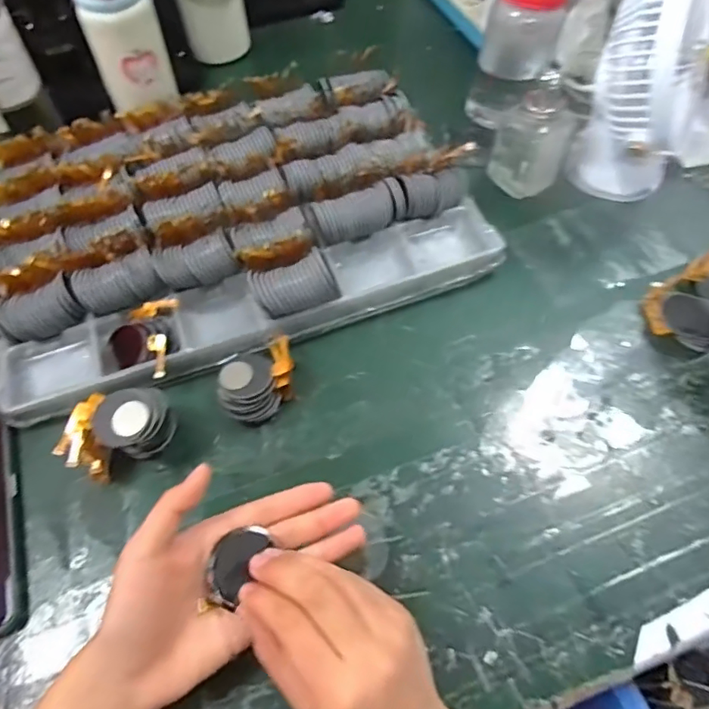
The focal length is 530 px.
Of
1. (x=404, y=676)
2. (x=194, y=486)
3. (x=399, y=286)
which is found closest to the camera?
(x=404, y=676)

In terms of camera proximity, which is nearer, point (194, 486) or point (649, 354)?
point (194, 486)

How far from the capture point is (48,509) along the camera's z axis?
398 millimetres

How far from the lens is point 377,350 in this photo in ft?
1.51

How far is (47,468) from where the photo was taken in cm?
40.8

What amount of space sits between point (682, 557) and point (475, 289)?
0.821 ft

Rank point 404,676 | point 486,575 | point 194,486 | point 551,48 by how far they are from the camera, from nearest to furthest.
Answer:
point 404,676 → point 194,486 → point 486,575 → point 551,48

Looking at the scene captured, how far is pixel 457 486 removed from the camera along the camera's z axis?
0.40 m

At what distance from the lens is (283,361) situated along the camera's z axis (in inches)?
16.68

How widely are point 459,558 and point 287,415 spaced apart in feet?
0.54

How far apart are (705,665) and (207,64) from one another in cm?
85.7

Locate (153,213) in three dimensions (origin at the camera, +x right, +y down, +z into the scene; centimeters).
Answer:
(-19.1, -13.4, 48.1)

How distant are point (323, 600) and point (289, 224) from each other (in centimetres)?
31.1

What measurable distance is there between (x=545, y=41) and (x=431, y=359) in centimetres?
37.5

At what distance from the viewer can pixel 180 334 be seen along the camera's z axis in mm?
437

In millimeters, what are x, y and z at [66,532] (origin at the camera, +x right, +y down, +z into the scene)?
(-210, 127, 387)

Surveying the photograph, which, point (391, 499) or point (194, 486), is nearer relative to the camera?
point (194, 486)

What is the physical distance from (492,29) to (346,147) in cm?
21.1

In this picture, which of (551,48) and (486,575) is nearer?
(486,575)

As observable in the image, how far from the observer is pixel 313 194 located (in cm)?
49.7

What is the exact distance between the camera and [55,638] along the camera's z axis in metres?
0.36

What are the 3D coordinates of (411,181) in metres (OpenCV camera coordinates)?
(0.052, -0.164, 0.488)

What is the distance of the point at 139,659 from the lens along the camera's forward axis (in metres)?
0.29
